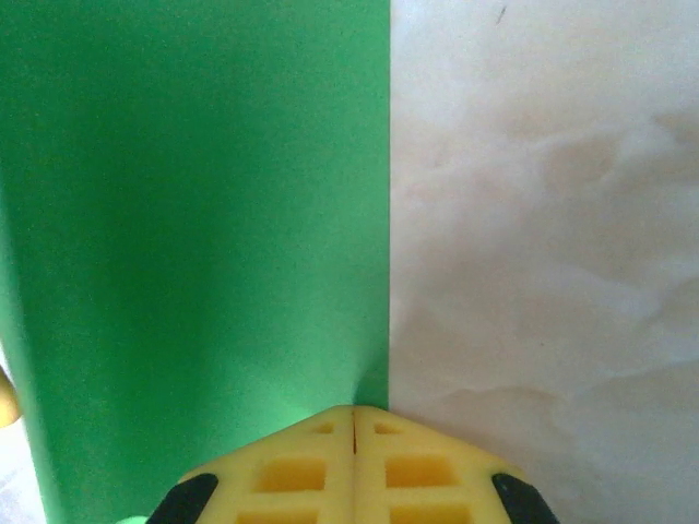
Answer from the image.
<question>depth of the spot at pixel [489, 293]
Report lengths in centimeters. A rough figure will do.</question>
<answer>7 centimeters.</answer>
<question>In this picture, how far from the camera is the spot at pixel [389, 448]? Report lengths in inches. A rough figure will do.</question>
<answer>3 inches.</answer>
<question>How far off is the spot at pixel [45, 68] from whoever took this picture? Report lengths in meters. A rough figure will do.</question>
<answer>0.11 meters.</answer>
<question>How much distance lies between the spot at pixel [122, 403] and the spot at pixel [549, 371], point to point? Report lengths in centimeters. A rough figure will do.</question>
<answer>12 centimeters.</answer>
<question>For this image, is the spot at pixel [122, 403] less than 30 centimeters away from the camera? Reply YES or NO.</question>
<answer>YES.</answer>
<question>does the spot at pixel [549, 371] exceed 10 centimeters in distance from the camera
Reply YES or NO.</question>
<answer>NO.</answer>
